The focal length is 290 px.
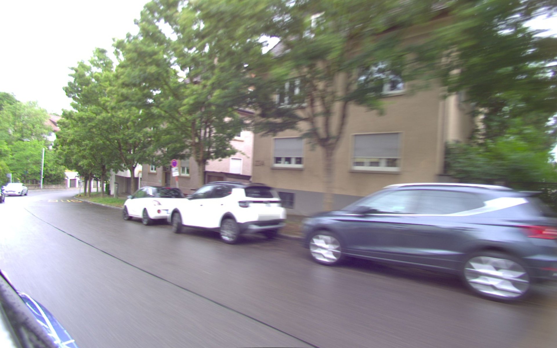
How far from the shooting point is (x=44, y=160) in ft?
205

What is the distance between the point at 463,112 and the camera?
1299 centimetres

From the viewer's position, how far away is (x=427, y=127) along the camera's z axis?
1033cm

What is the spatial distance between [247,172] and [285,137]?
9.79 m

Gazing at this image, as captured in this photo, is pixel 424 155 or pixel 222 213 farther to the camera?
pixel 424 155

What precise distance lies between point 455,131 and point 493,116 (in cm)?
231

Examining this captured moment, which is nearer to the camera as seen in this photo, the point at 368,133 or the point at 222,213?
the point at 222,213

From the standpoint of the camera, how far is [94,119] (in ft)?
56.2

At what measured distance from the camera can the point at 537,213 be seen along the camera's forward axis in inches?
144

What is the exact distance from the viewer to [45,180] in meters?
63.6

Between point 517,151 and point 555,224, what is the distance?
8.48m

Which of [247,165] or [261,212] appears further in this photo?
[247,165]

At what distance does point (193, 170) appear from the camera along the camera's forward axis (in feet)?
71.4

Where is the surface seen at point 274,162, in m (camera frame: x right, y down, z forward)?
(0.01, -0.55, 15.20)

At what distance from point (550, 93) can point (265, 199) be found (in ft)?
25.4

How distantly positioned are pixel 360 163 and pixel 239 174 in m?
11.4

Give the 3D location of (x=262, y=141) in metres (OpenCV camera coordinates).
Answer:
(-0.61, -1.65, 15.60)

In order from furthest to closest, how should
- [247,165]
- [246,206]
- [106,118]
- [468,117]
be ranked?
[247,165]
[106,118]
[468,117]
[246,206]

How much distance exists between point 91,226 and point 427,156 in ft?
39.3

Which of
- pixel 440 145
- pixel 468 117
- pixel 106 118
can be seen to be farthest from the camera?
pixel 106 118

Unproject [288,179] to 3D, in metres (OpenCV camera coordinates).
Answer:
(0.73, 0.30, 14.42)

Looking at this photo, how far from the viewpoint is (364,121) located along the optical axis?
39.0ft

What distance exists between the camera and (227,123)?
12.3 meters
